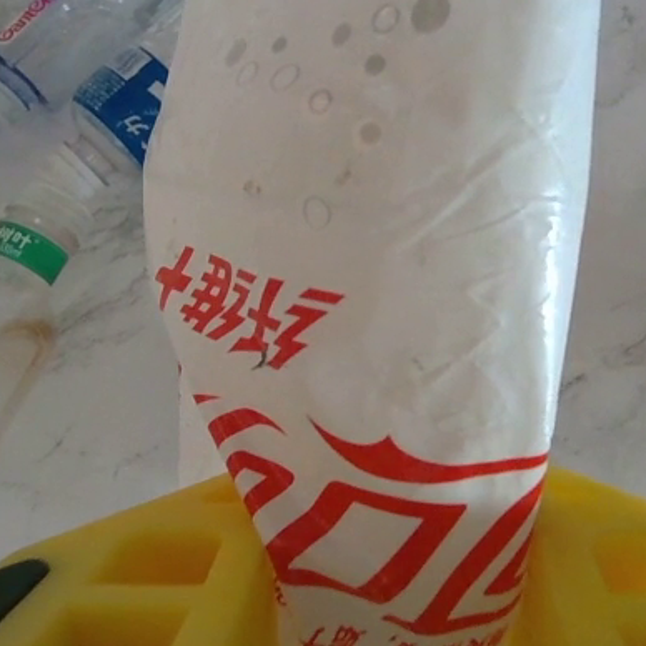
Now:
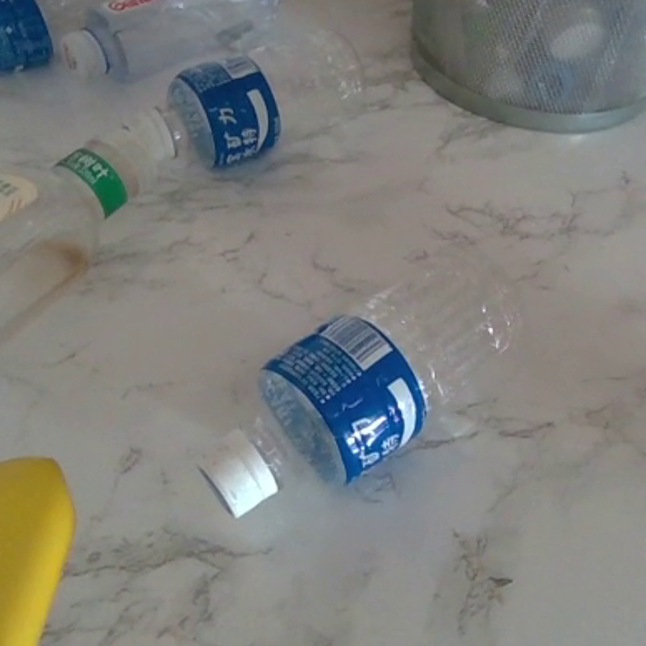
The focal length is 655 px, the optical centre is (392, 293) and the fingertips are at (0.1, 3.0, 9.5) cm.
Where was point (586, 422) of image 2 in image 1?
[625, 362]
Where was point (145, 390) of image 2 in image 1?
[134, 462]
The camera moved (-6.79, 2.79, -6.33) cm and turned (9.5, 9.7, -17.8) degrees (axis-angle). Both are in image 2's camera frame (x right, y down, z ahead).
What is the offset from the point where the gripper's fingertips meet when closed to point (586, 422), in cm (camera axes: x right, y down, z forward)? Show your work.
In image 1: (625, 362)
Lens distortion: small
Without the rotation = (625, 362) rotated by (-9.5, -9.7, 17.8) degrees = (466, 520)
Disparity in x = 466 − 586 = -120 px
Pixels from centre = 466 − 392 = 74 px
Depth = (focal length × move right − pixels from centre × move ahead) ÷ disparity = (655 × (-6.79) − 74 × (-6.33)) ÷ (-120) = (-4447.45 − (-468.42)) ÷ (-120) = -3979.03 ÷ (-120) = 33.2 cm
Right of the camera = (x − centre x) × depth ÷ focal length = (586 − 392) × 33.2 ÷ 655 = 9.8 cm
Down from the camera = (y − centre y) × depth ÷ focal length = (422 − 293) × 33.2 ÷ 655 = 6.5 cm
Offset = (right, down, depth) − fingertips = (9.8, 6.5, 33.2) − (0.1, 3.0, 9.5) = (9.7, 3.5, 23.7) cm
Between the fingers? no
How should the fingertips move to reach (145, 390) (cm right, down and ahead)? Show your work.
In image 1: (134, 462)
Lens distortion: small
Without the rotation = (134, 462) rotated by (-9.5, -9.7, 17.8) degrees = (-86, 484)
Disparity in x = -86 − 145 = -231 px
Pixels from centre = -86 − 392 = -478 px
Depth = (focal length × move right − pixels from centre × move ahead) ÷ disparity = (655 × (-6.79) − (-478) × (-6.33)) ÷ (-231) = (-4447.45 − 3025.74) ÷ (-231) = -7473.19 ÷ (-231) = 32.4 cm
Right of the camera = (x − centre x) × depth ÷ focal length = (145 − 392) × 32.4 ÷ 655 = -12.2 cm
Down from the camera = (y − centre y) × depth ÷ focal length = (390 − 293) × 32.4 ÷ 655 = 4.8 cm
Offset = (right, down, depth) − fingertips = (-12.2, 4.8, 32.4) − (0.1, 3.0, 9.5) = (-12.3, 1.8, 22.9) cm
Between the fingers? no
